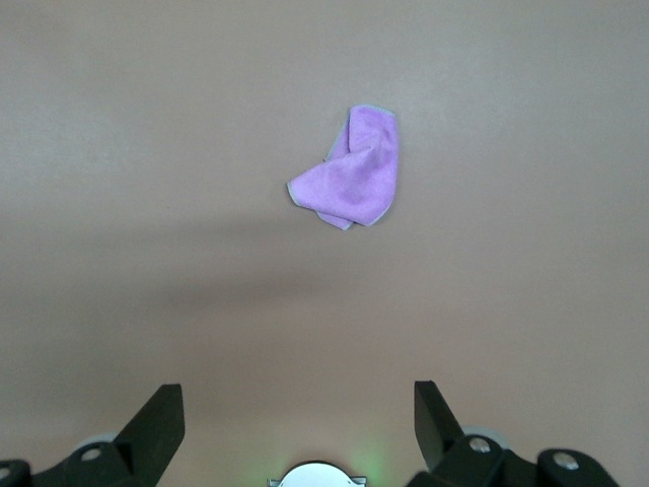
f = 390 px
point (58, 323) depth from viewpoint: 68.2 cm.
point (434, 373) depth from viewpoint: 68.5 cm.
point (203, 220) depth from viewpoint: 63.7 cm.
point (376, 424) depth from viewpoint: 71.1 cm.
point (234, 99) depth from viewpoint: 59.4 cm.
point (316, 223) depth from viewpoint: 63.3 cm.
